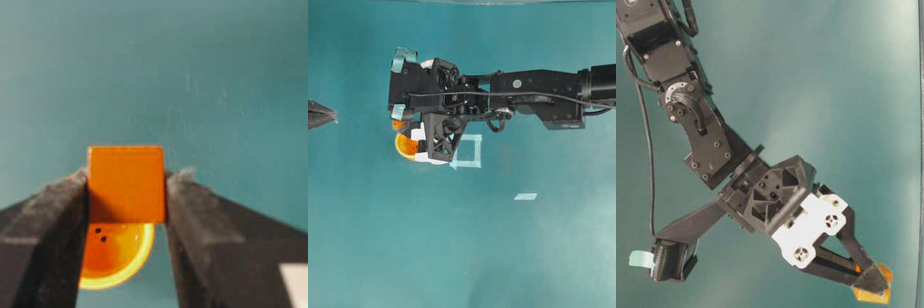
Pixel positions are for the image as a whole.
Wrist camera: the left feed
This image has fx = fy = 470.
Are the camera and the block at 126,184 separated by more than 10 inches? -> No.
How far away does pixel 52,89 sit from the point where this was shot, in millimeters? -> About 305 millimeters.
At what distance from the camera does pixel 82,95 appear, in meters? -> About 0.306 meters.
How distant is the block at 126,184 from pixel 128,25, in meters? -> About 0.203 meters.
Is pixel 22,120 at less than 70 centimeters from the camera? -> Yes.
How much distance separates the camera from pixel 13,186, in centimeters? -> About 29.0 centimeters.
